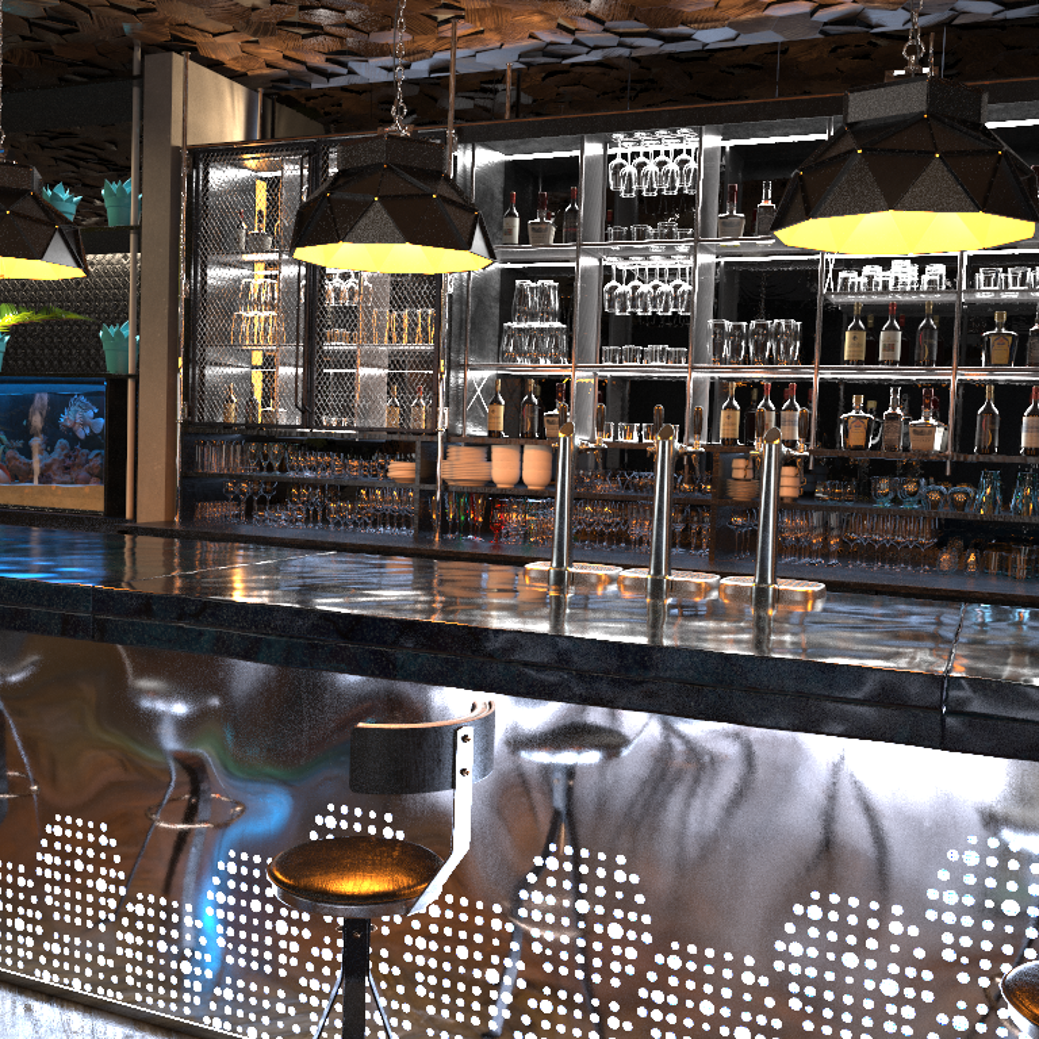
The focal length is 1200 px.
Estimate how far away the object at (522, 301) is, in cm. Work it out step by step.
Edges: (523, 279), (523, 322)
Physical size ≈ 21.7 cm
Apparent size = 322 - 279 = 43 px
Depth = focal length · physical size / apparent size = 1200 · 21.7 / 43 = 605.6 cm
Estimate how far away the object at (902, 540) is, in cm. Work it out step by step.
Edges: (906, 515), (900, 566)
Physical size ≈ 22.8 cm
Apparent size = √((906 - 900)² + (566 - 515)²) = 51 px
Depth = focal length · physical size / apparent size = 1200 · 22.8 / 51 = 536.5 cm
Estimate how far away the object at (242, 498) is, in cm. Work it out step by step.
Edges: (243, 480), (240, 520)
Physical size ≈ 21.9 cm
Apparent size = √((243 - 240)² + (520 - 480)²) = 40 px
Depth = focal length · physical size / apparent size = 1200 · 21.9 / 40 = 657.0 cm
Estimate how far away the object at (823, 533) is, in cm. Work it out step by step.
Edges: (819, 512), (821, 559)
Physical size ≈ 21.3 cm
Apparent size = √((821 - 819)² + (559 - 512)²) = 47 px
Depth = focal length · physical size / apparent size = 1200 · 21.3 / 47 = 543.8 cm
